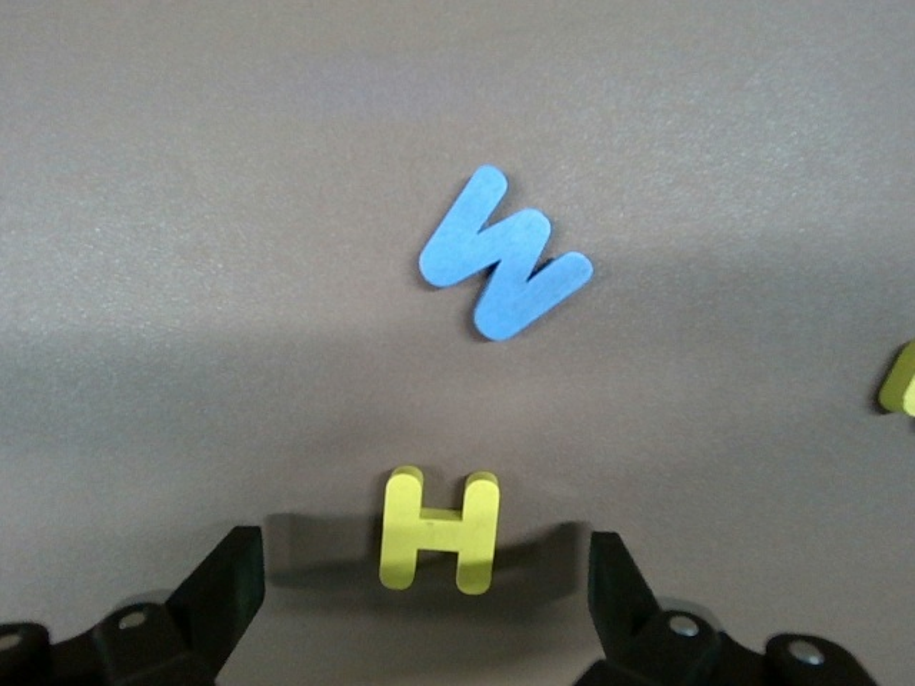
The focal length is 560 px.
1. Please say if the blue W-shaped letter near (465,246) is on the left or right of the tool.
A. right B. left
A
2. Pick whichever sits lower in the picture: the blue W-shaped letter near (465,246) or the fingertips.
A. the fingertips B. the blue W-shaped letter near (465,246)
A
